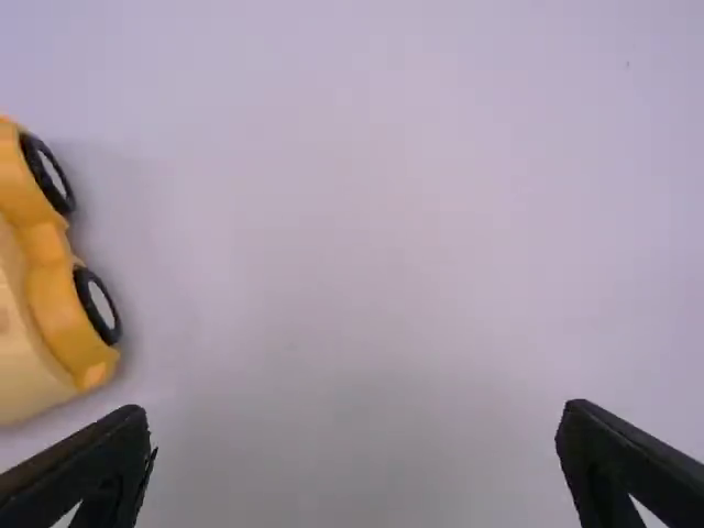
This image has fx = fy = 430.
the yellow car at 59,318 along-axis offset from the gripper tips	3.1cm
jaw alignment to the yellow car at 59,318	8.3cm to the left, then 0.8cm up
